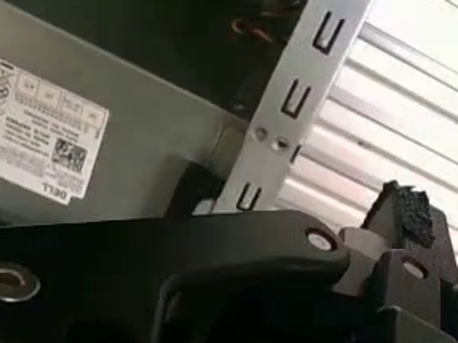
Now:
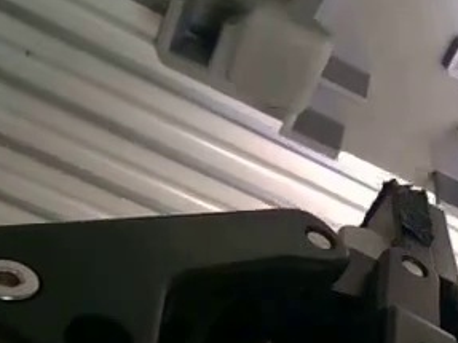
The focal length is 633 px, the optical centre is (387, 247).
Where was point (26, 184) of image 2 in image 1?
hidden
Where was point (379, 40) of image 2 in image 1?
out of view
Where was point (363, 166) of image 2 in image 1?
out of view
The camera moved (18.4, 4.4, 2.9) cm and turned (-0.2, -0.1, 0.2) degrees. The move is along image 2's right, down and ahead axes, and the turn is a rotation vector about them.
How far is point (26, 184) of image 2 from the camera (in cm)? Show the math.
Match in image 1: hidden, so can't triangulate
Depth by eye: about 38.9 cm
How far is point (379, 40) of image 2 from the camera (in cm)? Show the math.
Match in image 1: out of view, so can't triangulate
Depth by eye: about 33.3 cm
